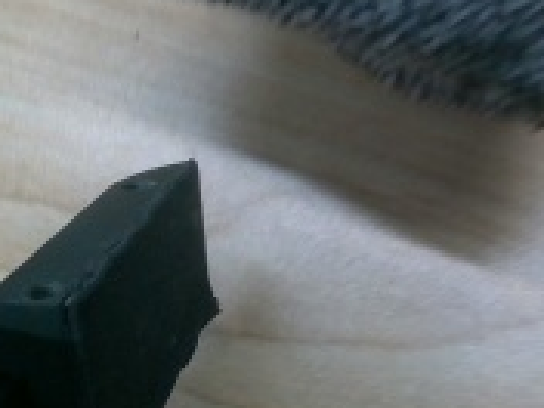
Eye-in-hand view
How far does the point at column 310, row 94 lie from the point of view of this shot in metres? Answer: 0.125
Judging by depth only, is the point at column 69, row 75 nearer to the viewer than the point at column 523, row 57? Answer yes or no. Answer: no
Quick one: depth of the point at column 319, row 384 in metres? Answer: 0.106
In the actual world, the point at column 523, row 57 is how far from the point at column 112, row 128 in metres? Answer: 0.082
